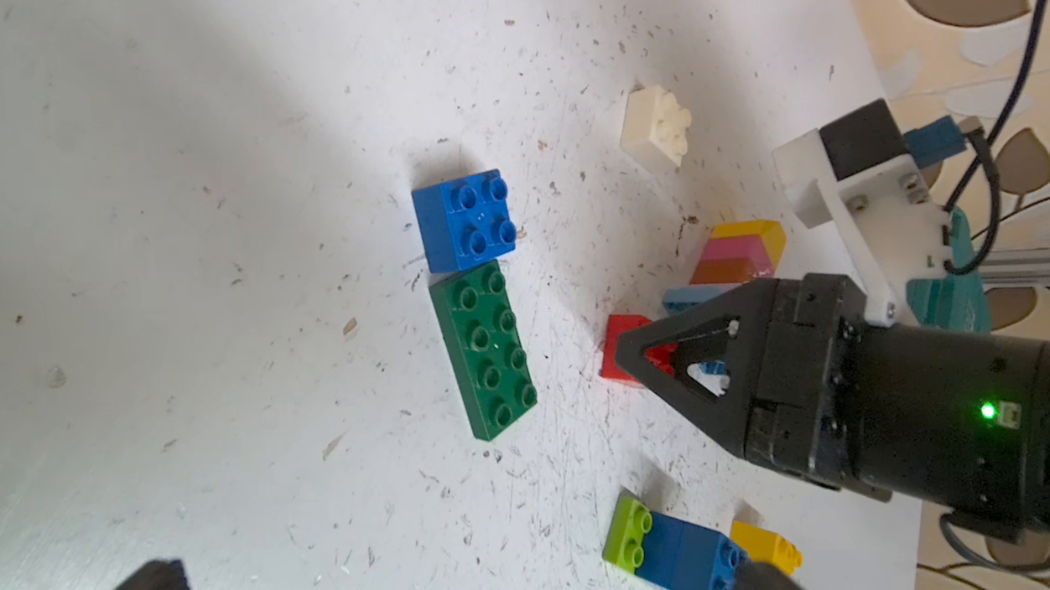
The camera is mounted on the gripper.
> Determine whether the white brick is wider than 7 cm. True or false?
false
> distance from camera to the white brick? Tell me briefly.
About 29.6 cm.
